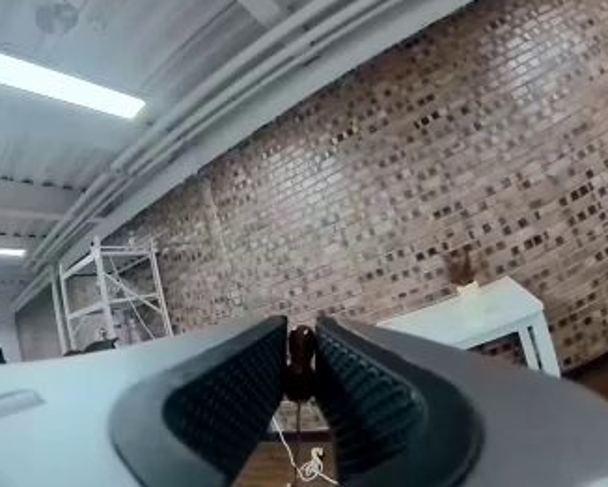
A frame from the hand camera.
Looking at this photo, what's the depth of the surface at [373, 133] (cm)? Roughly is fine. 168cm
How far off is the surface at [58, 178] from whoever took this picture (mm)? 2701mm
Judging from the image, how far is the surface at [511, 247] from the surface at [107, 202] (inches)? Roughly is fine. 146in
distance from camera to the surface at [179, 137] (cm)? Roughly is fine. 215cm
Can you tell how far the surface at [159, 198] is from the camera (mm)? 2731mm
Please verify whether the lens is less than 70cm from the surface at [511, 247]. no
